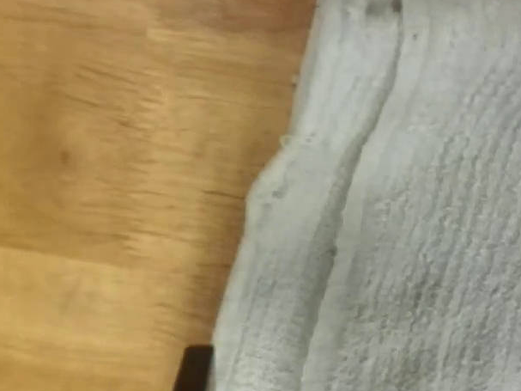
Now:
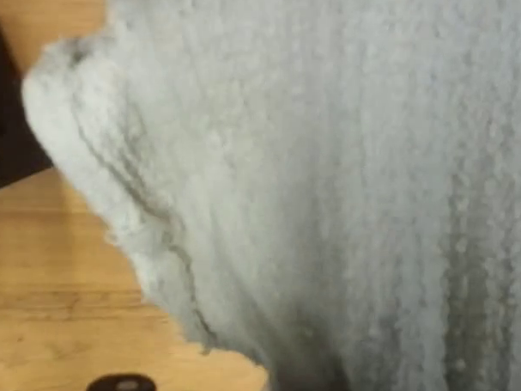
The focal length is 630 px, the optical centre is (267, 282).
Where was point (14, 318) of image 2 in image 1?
out of view
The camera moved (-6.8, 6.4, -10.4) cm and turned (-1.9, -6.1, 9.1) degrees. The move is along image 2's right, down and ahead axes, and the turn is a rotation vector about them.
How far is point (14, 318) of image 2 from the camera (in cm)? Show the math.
Same point in image 1: out of view, so can't triangulate
Estimated depth: about 37.0 cm
